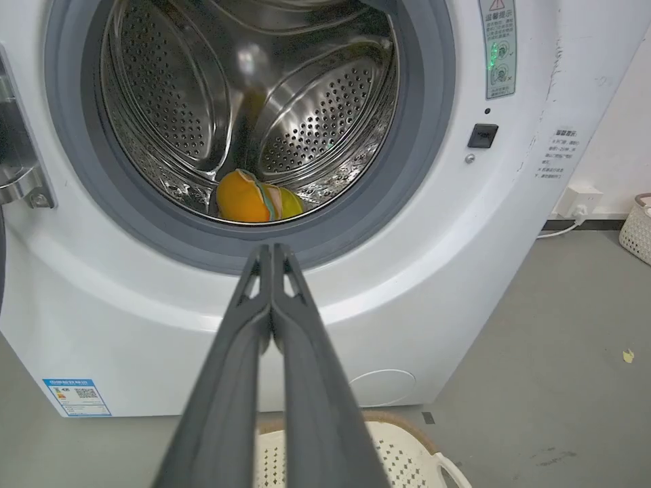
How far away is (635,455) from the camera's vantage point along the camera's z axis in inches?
23.61

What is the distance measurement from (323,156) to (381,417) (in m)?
0.464

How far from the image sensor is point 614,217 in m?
1.192

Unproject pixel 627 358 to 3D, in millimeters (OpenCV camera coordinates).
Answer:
(647, 247, 774)

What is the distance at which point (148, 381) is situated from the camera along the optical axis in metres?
0.435

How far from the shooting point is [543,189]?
1.131 feet

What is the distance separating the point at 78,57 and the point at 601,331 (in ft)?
3.526

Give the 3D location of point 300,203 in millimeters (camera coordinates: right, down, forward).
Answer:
(-46, -69, 568)

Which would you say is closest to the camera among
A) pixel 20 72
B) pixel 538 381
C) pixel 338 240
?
pixel 20 72

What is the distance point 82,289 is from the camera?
0.323 metres

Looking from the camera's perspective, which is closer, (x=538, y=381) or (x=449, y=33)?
(x=449, y=33)

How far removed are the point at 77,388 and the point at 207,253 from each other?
0.995 ft

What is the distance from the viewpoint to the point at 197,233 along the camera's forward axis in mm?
377

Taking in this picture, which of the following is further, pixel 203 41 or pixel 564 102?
pixel 203 41

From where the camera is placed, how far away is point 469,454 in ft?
1.854

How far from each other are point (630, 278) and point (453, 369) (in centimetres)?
82.0

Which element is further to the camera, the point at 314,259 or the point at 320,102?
the point at 320,102

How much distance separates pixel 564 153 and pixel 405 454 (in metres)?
0.391

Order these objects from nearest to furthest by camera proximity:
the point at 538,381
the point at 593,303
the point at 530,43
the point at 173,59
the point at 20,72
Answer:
the point at 20,72
the point at 530,43
the point at 173,59
the point at 538,381
the point at 593,303

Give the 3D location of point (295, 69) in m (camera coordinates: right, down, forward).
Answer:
(-0.055, -0.316, 0.585)

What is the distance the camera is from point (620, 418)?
655 millimetres

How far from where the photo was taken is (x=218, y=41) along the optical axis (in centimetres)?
53.1

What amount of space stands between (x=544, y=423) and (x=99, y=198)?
77.6 centimetres
